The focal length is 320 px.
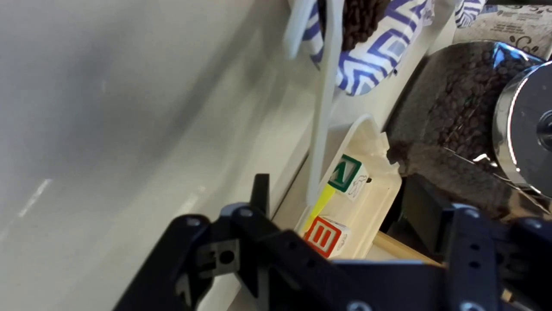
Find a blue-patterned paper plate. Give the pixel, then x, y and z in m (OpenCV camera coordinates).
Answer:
[366,68], at (0.058, -0.057, 0.206)

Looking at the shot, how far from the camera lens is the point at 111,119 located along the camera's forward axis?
0.123 metres

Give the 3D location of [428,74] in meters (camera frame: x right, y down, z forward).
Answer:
(0.169, -0.092, 0.357)

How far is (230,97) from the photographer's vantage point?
0.167 meters

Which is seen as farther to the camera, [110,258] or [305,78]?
[305,78]

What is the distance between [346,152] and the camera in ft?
0.954

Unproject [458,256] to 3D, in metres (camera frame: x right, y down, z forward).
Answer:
(0.051, 0.028, 0.089)

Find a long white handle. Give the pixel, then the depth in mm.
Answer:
(320, 125), 143 mm

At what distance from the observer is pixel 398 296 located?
8.3cm

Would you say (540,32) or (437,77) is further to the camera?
(540,32)

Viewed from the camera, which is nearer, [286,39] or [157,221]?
[286,39]

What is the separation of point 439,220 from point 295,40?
0.092 m

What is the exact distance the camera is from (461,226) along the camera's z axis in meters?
0.107

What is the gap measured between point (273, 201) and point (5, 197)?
16.3cm

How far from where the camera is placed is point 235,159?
189 mm

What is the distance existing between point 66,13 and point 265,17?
0.297 ft

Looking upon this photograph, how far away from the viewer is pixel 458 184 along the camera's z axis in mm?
336

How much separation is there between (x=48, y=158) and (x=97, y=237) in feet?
0.144

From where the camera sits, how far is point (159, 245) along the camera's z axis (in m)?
0.100
